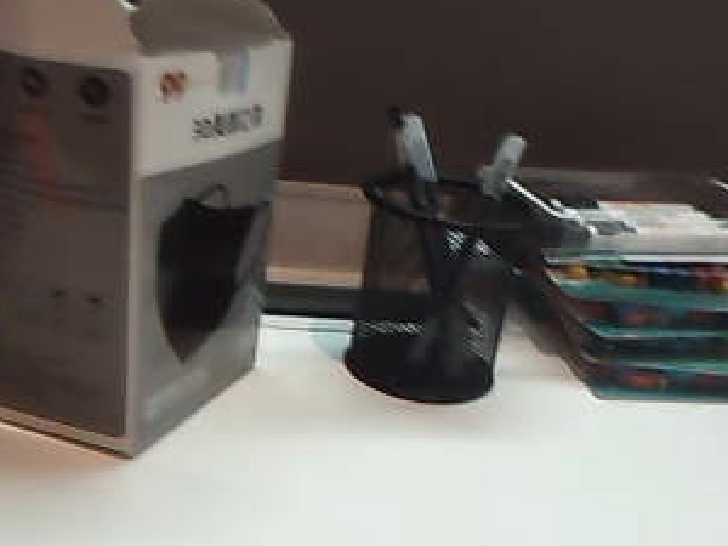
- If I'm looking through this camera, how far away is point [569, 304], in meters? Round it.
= 0.64
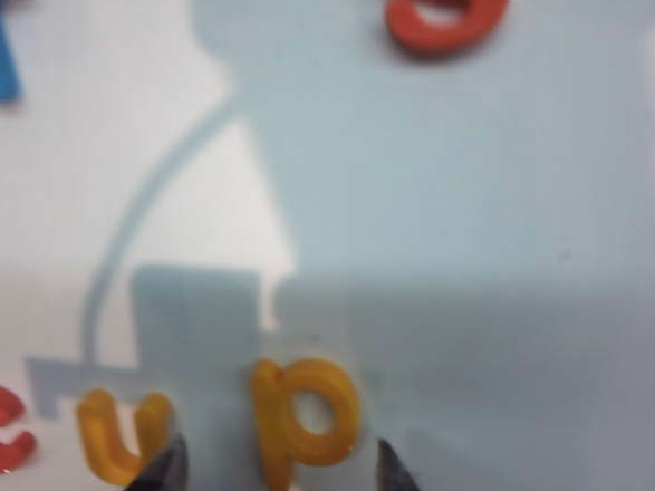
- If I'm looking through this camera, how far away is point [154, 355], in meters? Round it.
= 0.12
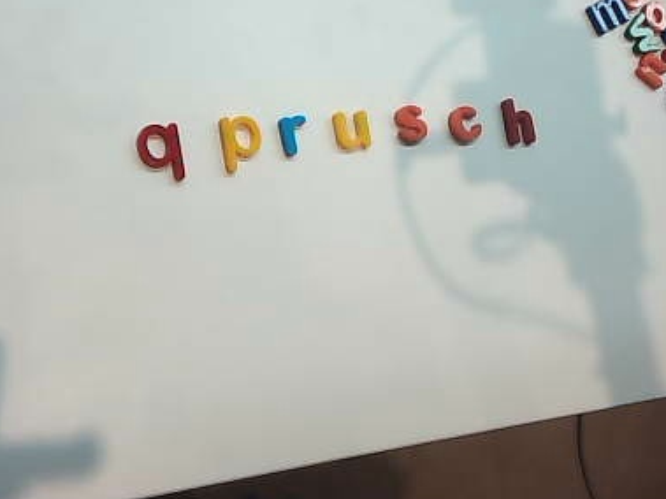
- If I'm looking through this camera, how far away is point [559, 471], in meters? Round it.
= 1.43
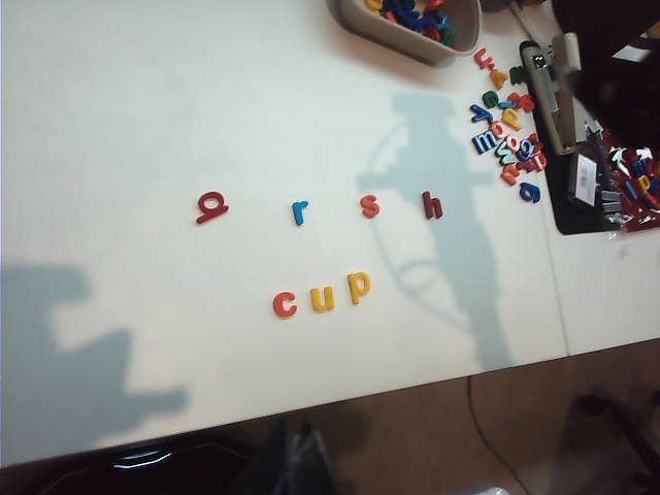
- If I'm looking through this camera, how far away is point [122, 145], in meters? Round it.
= 0.42
